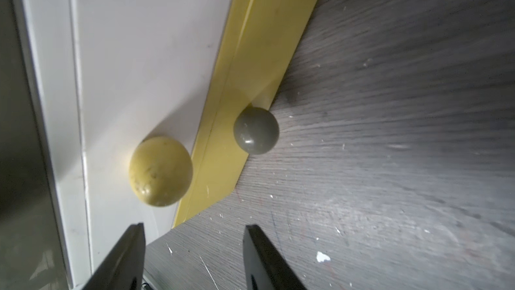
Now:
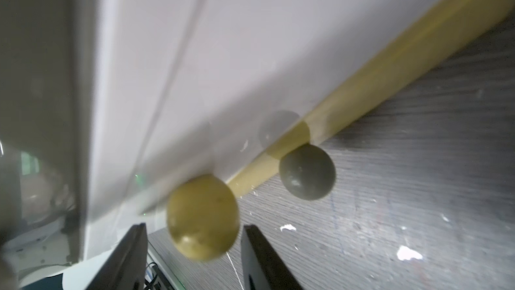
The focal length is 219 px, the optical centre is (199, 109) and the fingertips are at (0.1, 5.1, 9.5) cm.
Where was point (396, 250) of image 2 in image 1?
[315, 255]
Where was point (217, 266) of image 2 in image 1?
[199, 279]
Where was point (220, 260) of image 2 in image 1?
[200, 274]
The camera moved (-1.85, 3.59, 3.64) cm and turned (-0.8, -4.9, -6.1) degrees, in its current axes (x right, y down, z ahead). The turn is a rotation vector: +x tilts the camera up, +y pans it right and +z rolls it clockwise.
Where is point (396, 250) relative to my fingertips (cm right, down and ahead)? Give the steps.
Same point in image 1: (315, 255)
Lens distortion: small
Corrected for the turn = (315, 255) rotated by (0.8, 4.9, 6.1) degrees = (322, 270)
Parallax in x = 322 − 396 = -74 px
Pixels from centre = 322 − 199 = 123 px
Depth = (focal length × move right − pixels from centre × move ahead) / parallax = (219 × (-1.85) − 123 × 3.64) / (-74) = (-405.15 − 447.72) / (-74) = -852.87 / (-74) = 11.5 cm
Right of the camera ≈ 10.4 cm
Down from the camera ≈ 6.9 cm
From the fingertips = (right, down, depth) − fingertips = (10.4, 6.9, 11.5) − (0.1, 5.1, 9.5) = (10.3, 1.8, 2.0) cm
Is that point where the fingertips would close? no
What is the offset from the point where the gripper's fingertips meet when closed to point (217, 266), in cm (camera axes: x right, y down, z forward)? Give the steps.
Same point in image 1: (199, 279)
Lens distortion: small, but non-square pixels can throw off triangulation
Depth by eye ≈ 27.7 cm
Right of the camera ≈ 2.3 cm
Down from the camera ≈ 18.4 cm
From the fingertips = (right, down, depth) − fingertips = (2.3, 18.4, 27.7) − (0.1, 5.1, 9.5) = (2.2, 13.3, 18.2) cm
Is that point where the fingertips would close? no
